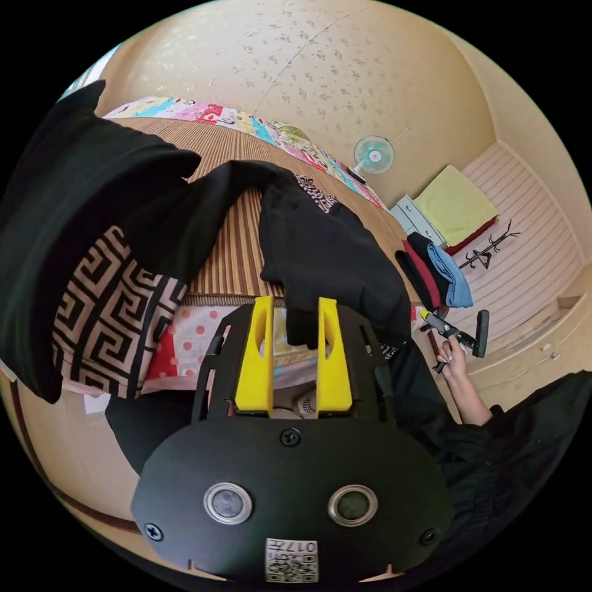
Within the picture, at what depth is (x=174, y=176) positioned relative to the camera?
196 millimetres

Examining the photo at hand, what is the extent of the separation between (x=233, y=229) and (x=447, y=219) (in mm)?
3029

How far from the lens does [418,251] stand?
0.781m

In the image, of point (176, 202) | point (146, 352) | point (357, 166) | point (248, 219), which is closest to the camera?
point (146, 352)

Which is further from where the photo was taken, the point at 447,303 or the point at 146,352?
the point at 447,303

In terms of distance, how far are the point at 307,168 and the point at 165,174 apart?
0.854m

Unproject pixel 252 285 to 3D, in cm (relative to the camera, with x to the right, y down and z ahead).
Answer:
(-7.0, -2.6, 25.3)

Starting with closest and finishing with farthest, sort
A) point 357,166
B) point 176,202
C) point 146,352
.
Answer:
1. point 146,352
2. point 176,202
3. point 357,166

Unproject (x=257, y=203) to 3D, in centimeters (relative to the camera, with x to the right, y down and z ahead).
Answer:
(-9.8, -23.3, 36.3)

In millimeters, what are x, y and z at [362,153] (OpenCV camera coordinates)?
(663, -1563, 1351)

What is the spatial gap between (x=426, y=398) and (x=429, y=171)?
3196 mm

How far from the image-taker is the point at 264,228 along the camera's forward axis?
12.27 inches

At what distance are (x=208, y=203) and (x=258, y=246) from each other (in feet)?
0.376

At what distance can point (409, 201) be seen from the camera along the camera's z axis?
216.4 centimetres

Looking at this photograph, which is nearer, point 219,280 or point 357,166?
point 219,280

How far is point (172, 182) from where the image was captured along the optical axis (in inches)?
7.62

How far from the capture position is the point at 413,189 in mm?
2123

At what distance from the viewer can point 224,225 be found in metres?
0.276

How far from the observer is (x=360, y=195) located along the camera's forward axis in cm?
113.0

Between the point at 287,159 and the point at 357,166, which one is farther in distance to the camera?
the point at 357,166

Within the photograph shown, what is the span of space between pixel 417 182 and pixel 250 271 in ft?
10.618

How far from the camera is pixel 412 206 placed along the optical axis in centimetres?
213.5

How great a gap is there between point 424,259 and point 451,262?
144mm
